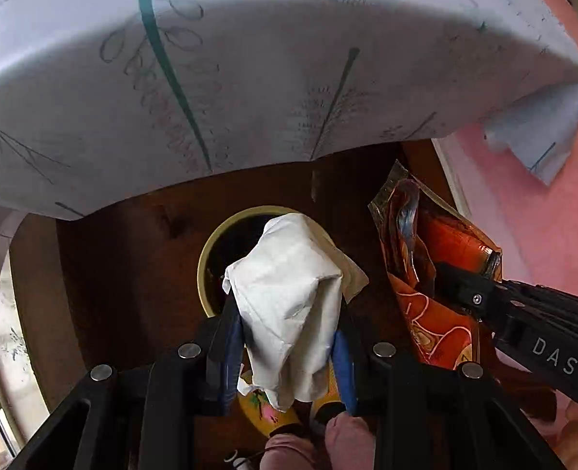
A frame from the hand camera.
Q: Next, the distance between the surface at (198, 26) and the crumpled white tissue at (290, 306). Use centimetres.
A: 11 cm
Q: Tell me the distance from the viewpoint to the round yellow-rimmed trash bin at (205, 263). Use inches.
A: 19 in
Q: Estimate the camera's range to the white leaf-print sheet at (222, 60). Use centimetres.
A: 11 cm
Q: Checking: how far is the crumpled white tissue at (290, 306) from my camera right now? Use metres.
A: 0.09 m
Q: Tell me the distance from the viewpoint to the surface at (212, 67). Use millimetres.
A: 107 mm
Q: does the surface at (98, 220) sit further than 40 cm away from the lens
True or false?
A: true
